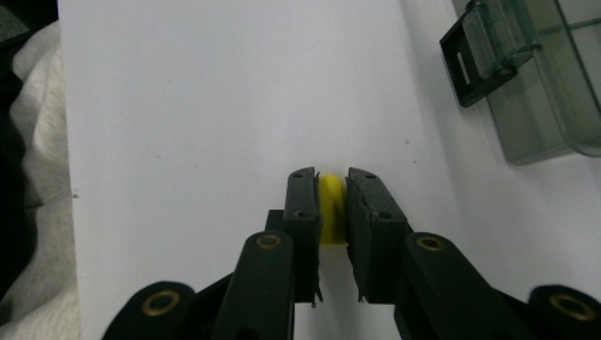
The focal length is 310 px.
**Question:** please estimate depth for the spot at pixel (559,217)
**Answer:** approx. 4.2 in

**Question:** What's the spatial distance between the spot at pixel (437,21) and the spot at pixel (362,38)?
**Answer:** approx. 1.2 in

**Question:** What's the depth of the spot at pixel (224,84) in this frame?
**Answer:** approx. 4.9 in

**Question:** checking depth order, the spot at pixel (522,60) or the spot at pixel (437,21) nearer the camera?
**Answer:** the spot at pixel (522,60)

